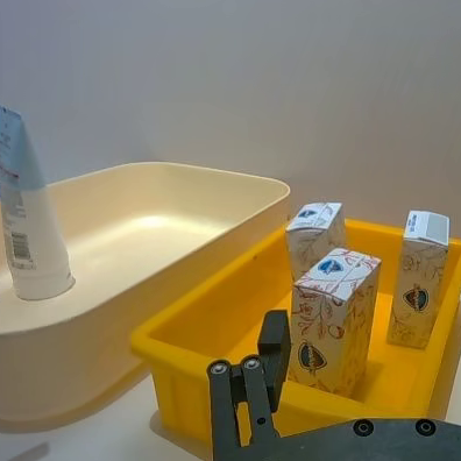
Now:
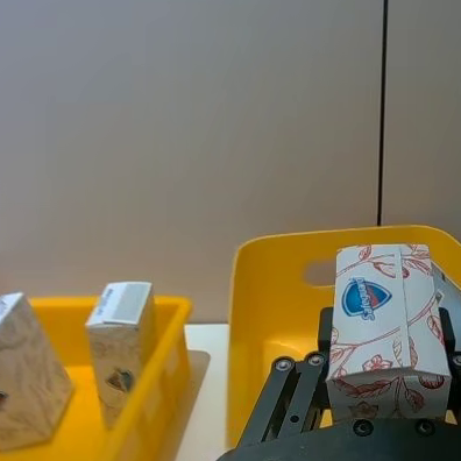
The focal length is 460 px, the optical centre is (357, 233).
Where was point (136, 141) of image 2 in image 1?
[447, 86]
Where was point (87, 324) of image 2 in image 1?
[404, 236]
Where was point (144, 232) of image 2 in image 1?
[430, 177]
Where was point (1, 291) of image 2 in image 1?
[295, 213]
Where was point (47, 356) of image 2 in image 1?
hidden
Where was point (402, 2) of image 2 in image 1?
out of view
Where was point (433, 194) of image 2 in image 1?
out of view
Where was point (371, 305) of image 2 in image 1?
out of view
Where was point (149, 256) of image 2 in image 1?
[428, 202]
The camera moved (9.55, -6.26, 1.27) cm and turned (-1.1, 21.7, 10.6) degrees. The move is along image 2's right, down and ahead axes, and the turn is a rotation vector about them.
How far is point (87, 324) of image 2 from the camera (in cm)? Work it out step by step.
In image 1: (404, 236)
Lens distortion: small
Corrected for the turn = (404, 236) rotated by (1.1, -21.7, -10.6) degrees = (226, 235)
Disparity in x = 226 − 87 = 139 px
Pixels from centre = 226 − 357 = -131 px
Depth = (focal length × move right − pixels from centre × move ahead) / disparity = (460 × 9.55 − (-131) × 1.27) / 139 = (4393 − (-166.37)) / 139 = 4559.37 / 139 = 32.8 cm
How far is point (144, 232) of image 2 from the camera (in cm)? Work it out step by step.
In image 1: (430, 177)
Lens distortion: small
Corrected for the turn = (430, 177) rotated by (1.1, -21.7, -10.6) degrees = (242, 171)
Disparity in x = 242 − 144 = 98 px
Pixels from centre = 242 − 357 = -115 px
Depth = (focal length × move right − pixels from centre × move ahead) / disparity = (460 × 9.55 − (-115) × 1.27) / 98 = (4393 − (-146.05)) / 98 = 4539.05 / 98 = 46.3 cm
